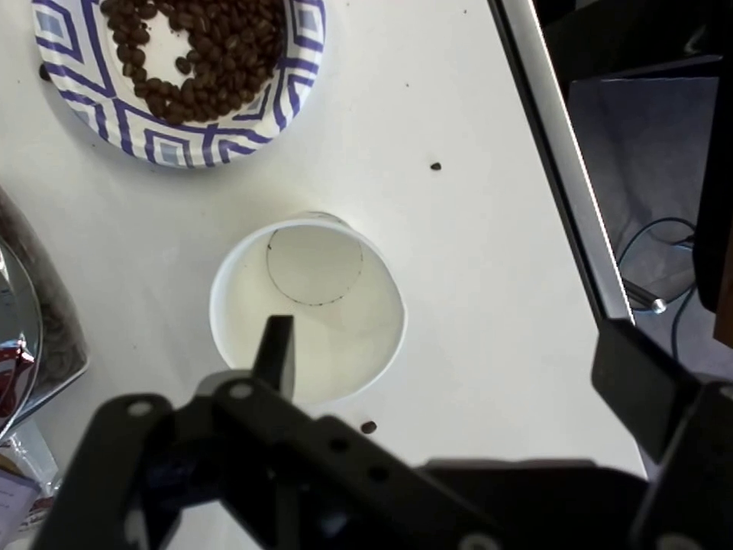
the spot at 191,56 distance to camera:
32 cm
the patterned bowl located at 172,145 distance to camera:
30 cm
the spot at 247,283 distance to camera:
34 cm
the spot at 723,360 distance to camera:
130 cm
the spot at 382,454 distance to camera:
9 cm
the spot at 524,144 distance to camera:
35 cm
